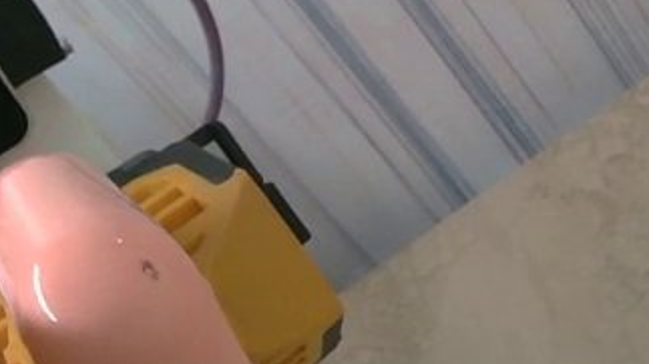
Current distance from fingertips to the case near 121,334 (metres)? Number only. 0.03
